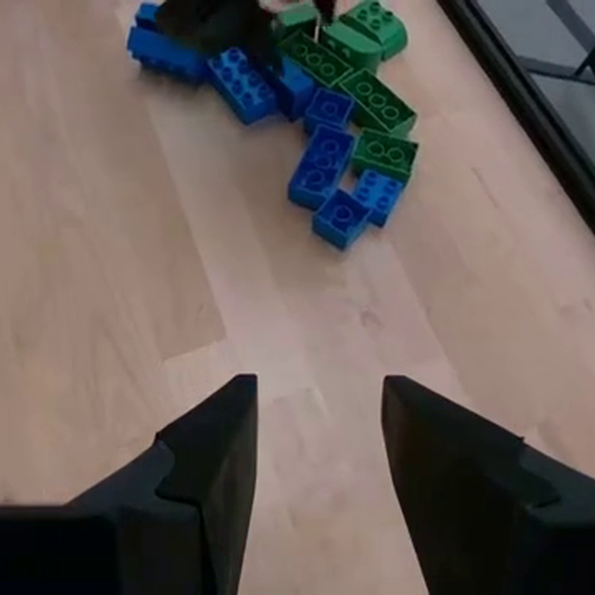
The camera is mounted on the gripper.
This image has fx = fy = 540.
Poking the green block @ (384, 114) so it drifts toward the blue block @ (237, 81): left or right side, as the camera sees it?
A: left
B: right
Answer: B
Reading this photo left to right like a line of text, which comes first, the green block @ (384, 114) or the blue block @ (237, 81)?
A: the green block
B: the blue block
Answer: B
